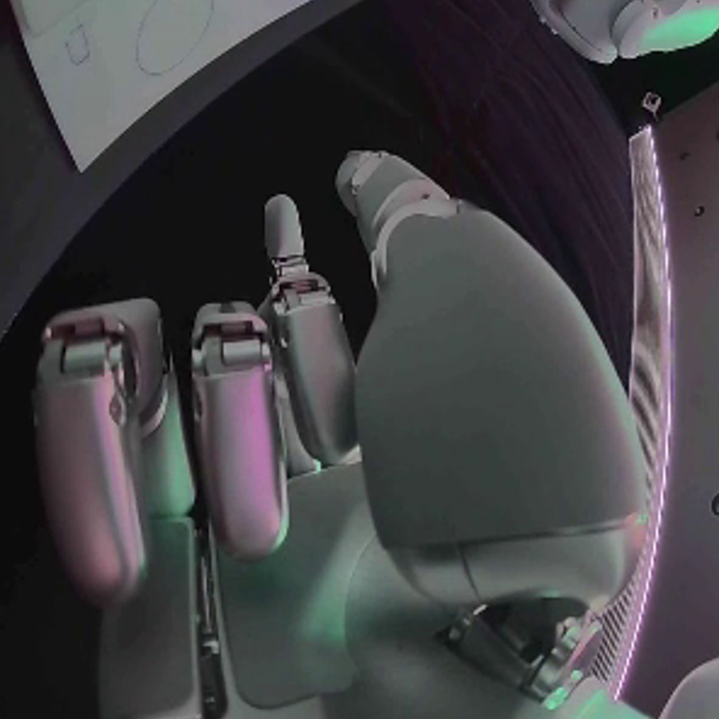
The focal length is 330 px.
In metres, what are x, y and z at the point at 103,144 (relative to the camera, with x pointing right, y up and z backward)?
(-0.189, 0.112, -0.171)

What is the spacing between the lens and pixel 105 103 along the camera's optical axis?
5.69 inches

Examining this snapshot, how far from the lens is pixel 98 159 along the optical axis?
185 mm

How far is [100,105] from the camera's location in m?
0.142

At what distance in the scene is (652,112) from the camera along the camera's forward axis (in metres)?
1.847

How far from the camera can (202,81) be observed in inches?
9.45

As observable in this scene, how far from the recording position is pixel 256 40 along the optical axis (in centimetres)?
26.0

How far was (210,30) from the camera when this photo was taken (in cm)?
17.7

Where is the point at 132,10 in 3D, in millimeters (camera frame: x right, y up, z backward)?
(-131, 143, -109)

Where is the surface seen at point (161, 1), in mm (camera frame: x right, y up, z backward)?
(-122, 159, -120)

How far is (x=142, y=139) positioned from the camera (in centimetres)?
22.2

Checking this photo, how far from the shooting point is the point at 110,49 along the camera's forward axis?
117 mm
